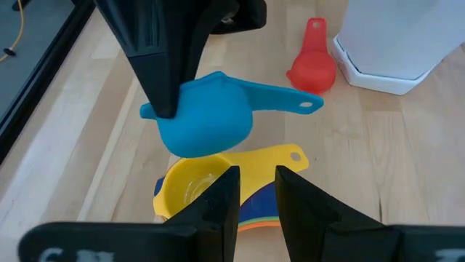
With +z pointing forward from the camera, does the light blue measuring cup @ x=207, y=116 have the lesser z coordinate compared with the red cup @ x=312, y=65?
yes
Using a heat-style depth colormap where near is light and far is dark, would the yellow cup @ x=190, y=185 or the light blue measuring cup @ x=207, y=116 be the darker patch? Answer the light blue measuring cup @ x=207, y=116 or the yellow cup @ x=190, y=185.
the yellow cup
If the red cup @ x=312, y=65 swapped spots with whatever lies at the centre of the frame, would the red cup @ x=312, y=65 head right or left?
left
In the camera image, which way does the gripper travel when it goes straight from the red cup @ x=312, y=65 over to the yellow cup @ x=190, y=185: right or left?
left
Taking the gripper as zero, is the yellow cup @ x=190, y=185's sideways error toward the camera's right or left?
left
